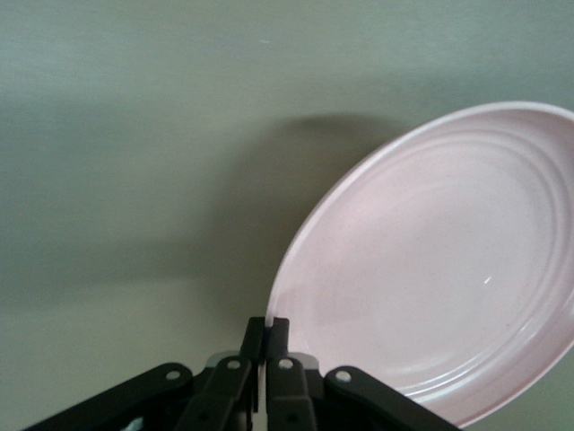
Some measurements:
So which is further, point <271, 326> or point <78, 384>? Answer: Point <78, 384> is further.
So which is further, point <185, 241> or point <123, 21>? Answer: Point <185, 241> is further.
So which is further, point <435, 202> or point <439, 48>? Answer: Point <439, 48> is further.
Is point <345, 53> less than 10 centimeters away from where the picture was taken? (yes/no) Answer: No
What's the 3D distance point <439, 48> to point <185, 241>? No need to be exact. Answer: It's about 21 centimeters.
